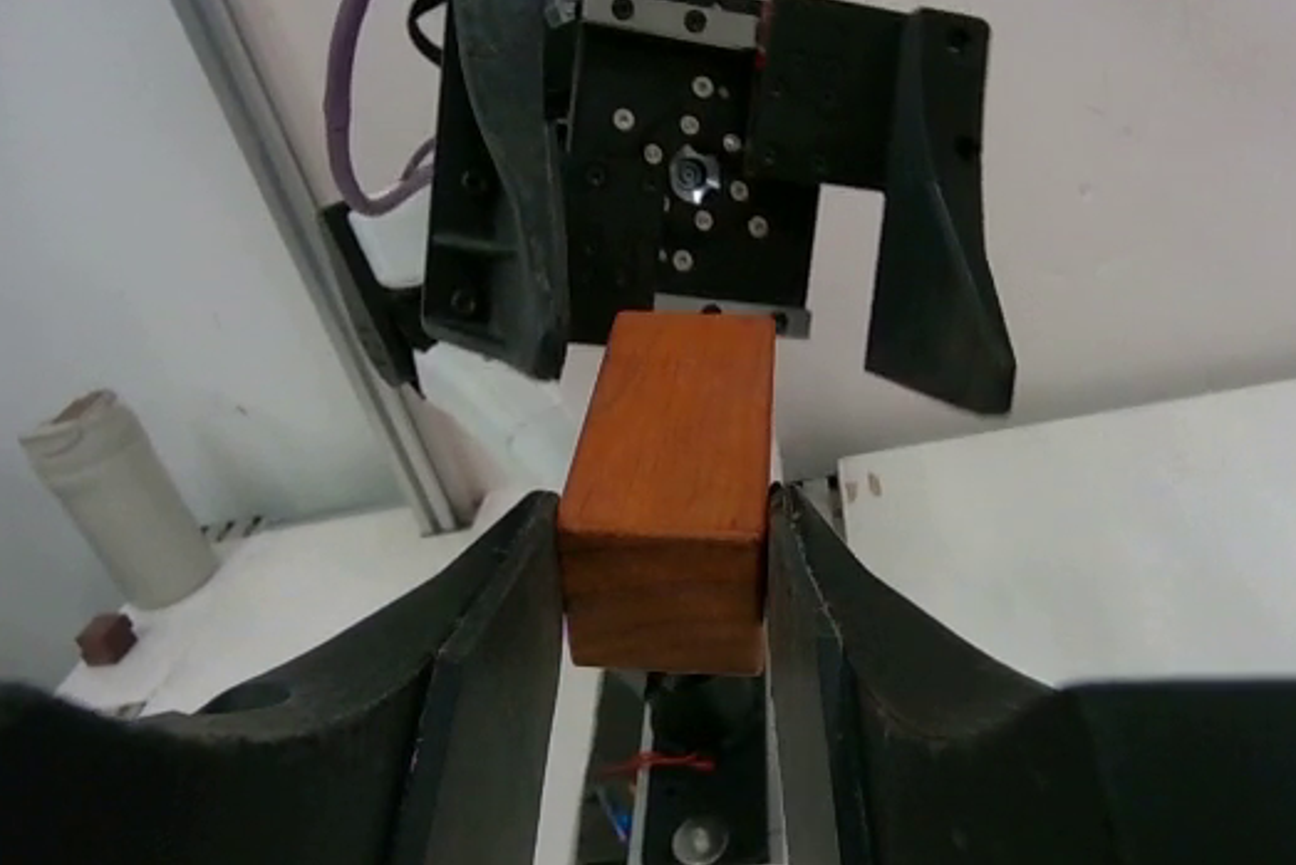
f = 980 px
Prompt: Could you tell me the width of the reddish-brown wooden block seen at (665, 491)?
Response: Around 1.2 in

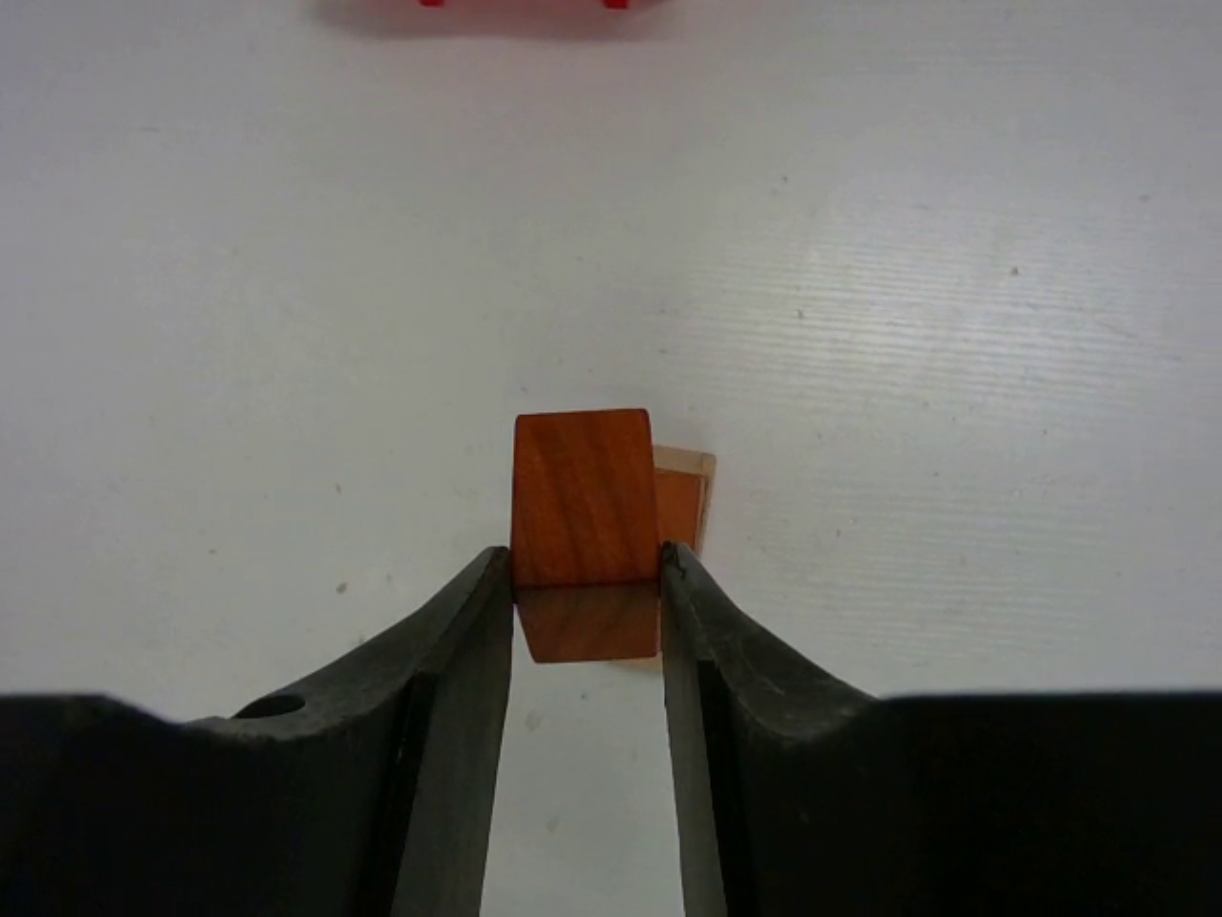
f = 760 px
Prompt: Could you tell me the width of the orange-brown block seen at (583, 539)?
Response: Around 1.1 in

